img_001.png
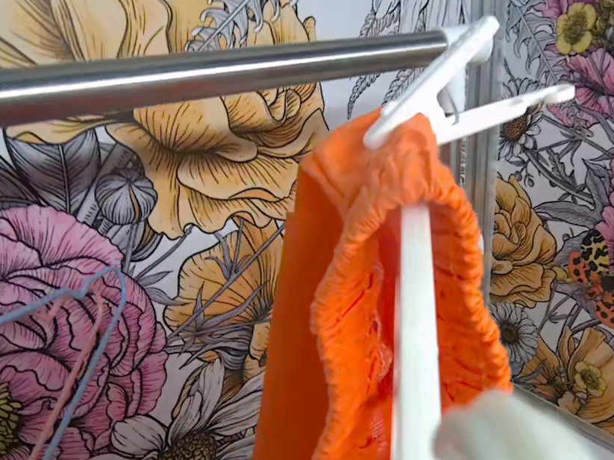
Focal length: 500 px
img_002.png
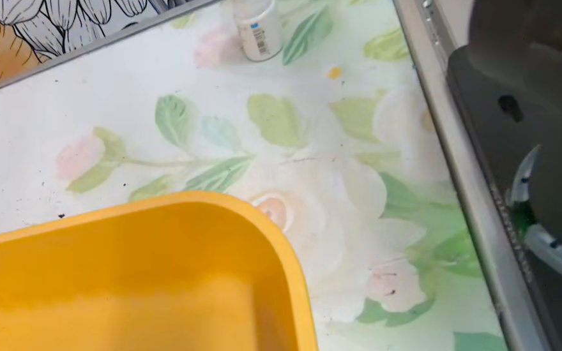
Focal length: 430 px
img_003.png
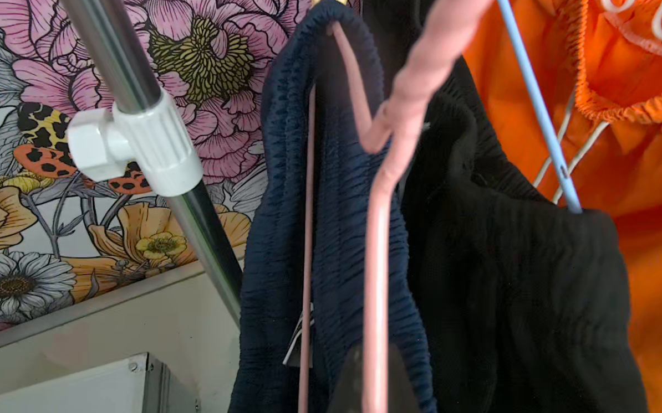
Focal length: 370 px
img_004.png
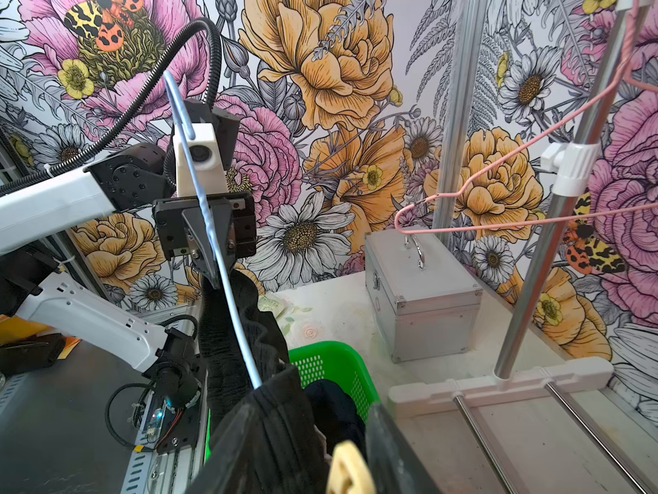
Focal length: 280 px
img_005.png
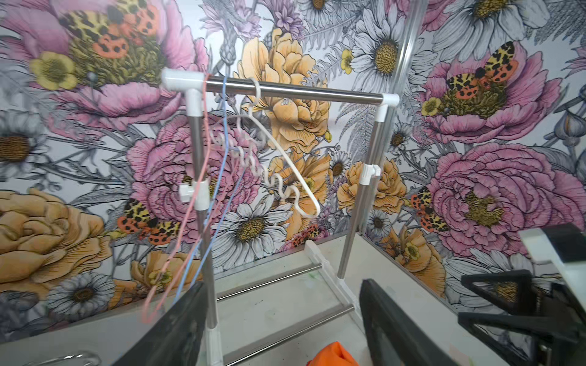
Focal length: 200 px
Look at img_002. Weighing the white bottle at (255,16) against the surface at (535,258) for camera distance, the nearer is the surface at (535,258).
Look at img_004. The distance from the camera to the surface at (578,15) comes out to 0.488m.
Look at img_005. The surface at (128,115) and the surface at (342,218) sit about 0.846m from each other.
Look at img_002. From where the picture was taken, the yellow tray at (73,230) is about 0.193m away.
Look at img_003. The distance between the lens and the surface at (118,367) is 0.363m.
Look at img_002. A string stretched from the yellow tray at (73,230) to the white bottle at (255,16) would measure 0.177m.
